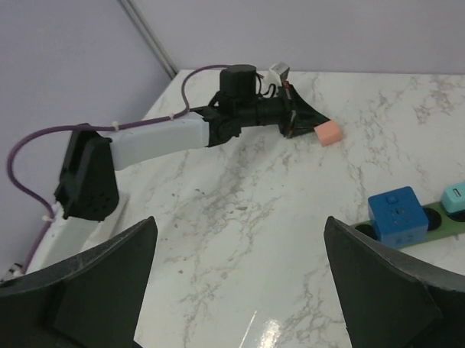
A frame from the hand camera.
the green socket strip L-R distance from jaws: 0.291 m to the right
TCP to the green socket strip along tool axis: 0.138 m
